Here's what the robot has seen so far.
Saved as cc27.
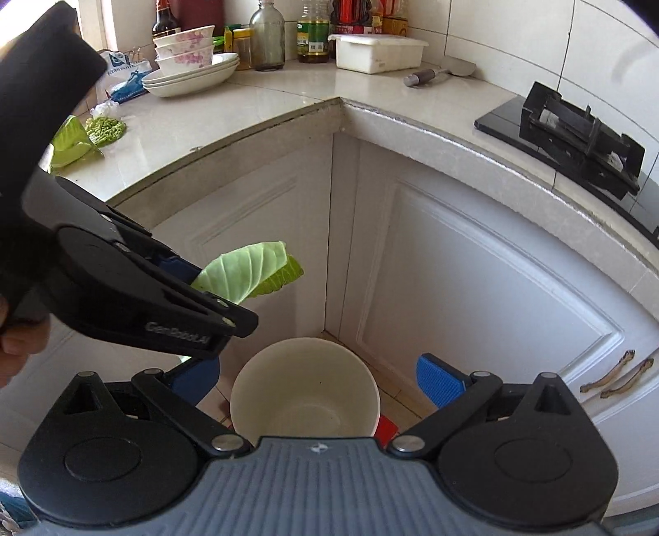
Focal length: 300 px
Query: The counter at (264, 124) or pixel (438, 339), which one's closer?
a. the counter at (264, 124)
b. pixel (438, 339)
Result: a
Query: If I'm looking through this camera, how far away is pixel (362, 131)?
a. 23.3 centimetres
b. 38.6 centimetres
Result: b
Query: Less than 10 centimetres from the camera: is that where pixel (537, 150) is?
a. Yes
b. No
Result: b
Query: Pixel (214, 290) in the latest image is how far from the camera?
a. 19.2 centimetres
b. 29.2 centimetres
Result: a
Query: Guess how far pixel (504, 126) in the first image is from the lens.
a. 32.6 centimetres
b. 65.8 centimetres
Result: a
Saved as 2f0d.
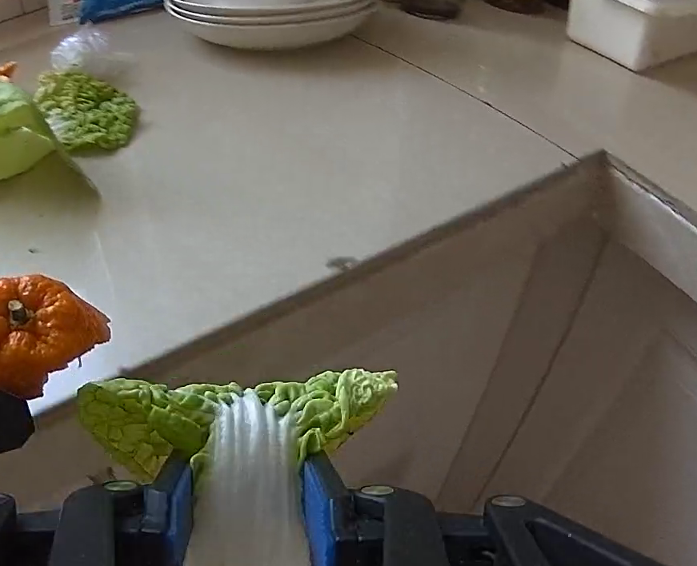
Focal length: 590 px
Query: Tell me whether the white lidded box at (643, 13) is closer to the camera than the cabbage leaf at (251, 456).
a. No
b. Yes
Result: a
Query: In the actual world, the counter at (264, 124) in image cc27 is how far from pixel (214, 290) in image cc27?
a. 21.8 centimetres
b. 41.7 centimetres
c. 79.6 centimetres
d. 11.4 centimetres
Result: a
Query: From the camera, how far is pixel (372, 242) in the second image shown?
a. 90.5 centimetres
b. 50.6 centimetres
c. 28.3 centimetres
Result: c
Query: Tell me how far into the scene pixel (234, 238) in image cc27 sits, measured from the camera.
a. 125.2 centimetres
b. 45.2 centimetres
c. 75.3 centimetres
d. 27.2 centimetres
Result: b
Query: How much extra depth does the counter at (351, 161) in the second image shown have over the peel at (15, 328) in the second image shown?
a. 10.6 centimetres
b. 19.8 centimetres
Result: b
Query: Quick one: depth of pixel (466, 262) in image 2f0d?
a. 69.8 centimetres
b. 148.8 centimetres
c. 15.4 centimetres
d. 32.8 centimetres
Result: d
